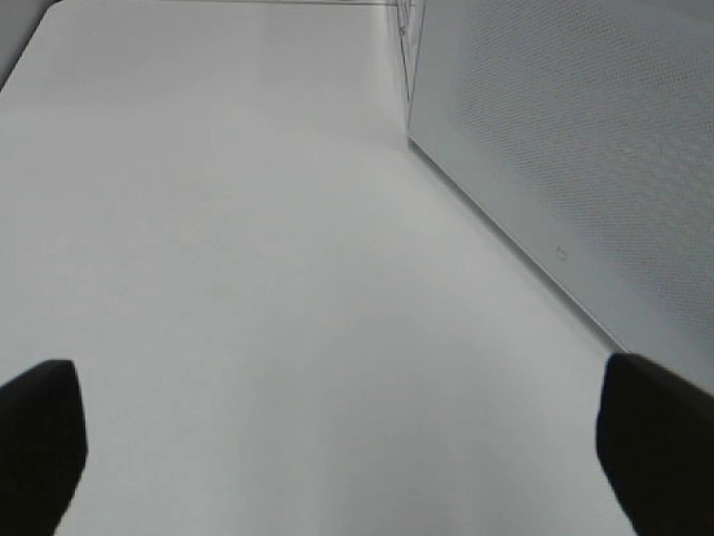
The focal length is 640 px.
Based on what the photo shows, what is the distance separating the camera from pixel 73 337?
40.6 centimetres

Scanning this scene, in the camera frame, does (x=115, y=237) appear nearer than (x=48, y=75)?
Yes

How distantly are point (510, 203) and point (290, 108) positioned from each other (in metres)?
0.224

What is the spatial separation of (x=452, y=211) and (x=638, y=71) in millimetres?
193

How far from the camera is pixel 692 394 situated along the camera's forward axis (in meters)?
0.104

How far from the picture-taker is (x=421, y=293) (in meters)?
0.438

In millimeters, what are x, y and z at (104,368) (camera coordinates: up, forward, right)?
(-61, 392, -154)

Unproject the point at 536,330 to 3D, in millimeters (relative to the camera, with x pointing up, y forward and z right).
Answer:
(-41, 422, 116)

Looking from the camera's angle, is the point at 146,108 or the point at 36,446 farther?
the point at 146,108

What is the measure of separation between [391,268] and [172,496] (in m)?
0.201

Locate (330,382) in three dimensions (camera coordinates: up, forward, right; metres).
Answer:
(-0.069, 0.392, -0.016)

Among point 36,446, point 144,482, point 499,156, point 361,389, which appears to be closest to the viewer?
point 36,446

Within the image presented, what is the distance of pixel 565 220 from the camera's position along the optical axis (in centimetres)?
40.6

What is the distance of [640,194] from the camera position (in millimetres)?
342

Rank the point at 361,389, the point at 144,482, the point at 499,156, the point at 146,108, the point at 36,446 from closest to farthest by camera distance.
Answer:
the point at 36,446 → the point at 144,482 → the point at 361,389 → the point at 499,156 → the point at 146,108

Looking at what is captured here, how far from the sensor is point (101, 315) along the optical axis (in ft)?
1.371

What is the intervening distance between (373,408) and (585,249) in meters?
0.163

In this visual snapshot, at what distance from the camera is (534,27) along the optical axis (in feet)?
1.203

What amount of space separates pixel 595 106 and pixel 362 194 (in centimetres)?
19.8

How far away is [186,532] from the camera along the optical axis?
0.332 m

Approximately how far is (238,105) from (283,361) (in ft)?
0.890

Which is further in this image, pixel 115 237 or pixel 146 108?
pixel 146 108

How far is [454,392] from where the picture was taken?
39.1 centimetres
